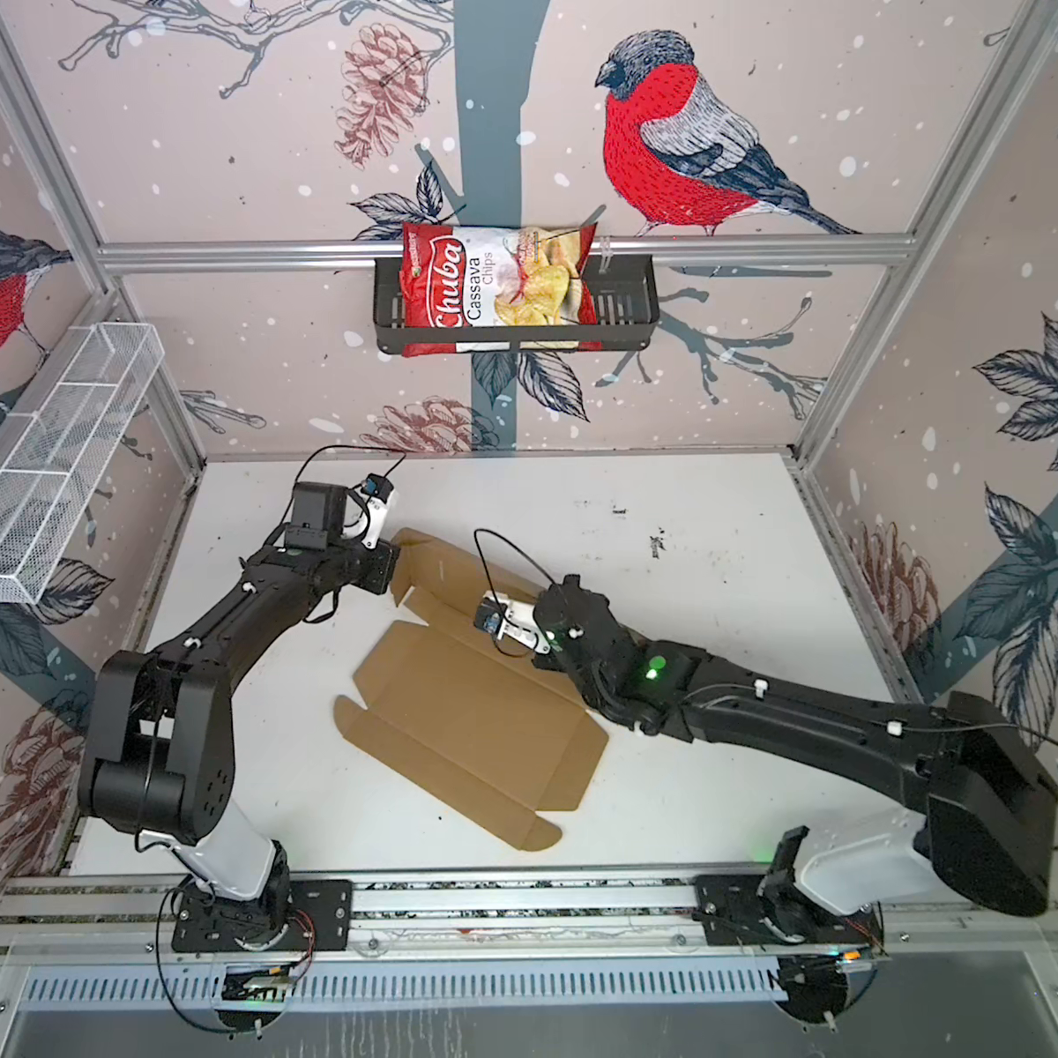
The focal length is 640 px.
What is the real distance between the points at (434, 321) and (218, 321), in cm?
40.3
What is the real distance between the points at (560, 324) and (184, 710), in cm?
67.7
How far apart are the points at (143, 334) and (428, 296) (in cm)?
40.2
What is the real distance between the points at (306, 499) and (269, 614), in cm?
17.7
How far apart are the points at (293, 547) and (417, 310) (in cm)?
38.9
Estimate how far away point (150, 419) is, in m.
1.142
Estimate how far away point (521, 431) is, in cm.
124.7
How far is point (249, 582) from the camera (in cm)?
60.3
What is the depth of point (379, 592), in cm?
82.6
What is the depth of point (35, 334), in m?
0.847
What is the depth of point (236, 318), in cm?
106.1
